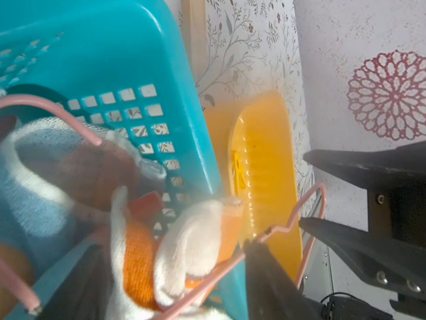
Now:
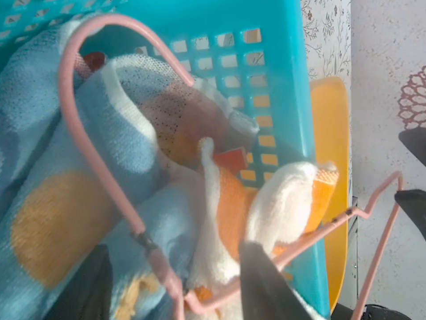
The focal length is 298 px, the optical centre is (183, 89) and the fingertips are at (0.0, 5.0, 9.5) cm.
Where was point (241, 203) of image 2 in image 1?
[147, 251]
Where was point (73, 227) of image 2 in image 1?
out of view
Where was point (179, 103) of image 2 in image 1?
[96, 154]
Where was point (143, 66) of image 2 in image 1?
[53, 127]
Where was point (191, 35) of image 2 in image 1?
[98, 91]
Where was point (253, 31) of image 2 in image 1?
[149, 87]
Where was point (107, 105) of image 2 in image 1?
[8, 179]
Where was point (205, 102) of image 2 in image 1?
[119, 152]
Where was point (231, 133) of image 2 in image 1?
[143, 179]
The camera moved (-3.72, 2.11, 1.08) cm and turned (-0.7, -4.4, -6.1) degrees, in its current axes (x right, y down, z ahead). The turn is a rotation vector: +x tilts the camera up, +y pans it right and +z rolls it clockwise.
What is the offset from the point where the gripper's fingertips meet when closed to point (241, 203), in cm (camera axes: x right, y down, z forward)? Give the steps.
Same point in image 1: (147, 251)
Lens distortion: small
Without the rotation = (147, 251) rotated by (0.7, 4.4, 6.1) degrees = (154, 242)
Parallax in x = 154 - 241 = -87 px
Pixels from centre = 154 - 183 = -29 px
Depth = (focal length * move right - pixels from centre * move ahead) / parallax = (298 * (-3.72) - (-29) * 1.08) / (-87) = (-1108.56 - (-31.32)) / (-87) = -1077.24 / (-87) = 12.4 cm
Right of the camera ~ 2.4 cm
Down from the camera ~ 4.4 cm
From the fingertips = (right, down, depth) - fingertips = (2.4, 4.4, 12.4) - (0.0, 5.0, 9.5) = (2.4, -0.6, 2.9) cm
Is that point where the fingertips would close? no
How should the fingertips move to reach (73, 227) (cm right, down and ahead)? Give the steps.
Same point in image 1: out of view, so can't triangulate
Estimated depth ~ 11.0 cm
Right of the camera ~ -4.1 cm
Down from the camera ~ 4.8 cm
From the fingertips = (right, down, depth) - fingertips = (-4.1, 4.8, 11.0) - (0.0, 5.0, 9.5) = (-4.1, -0.2, 1.5) cm
Is that point where the fingertips would close? maybe
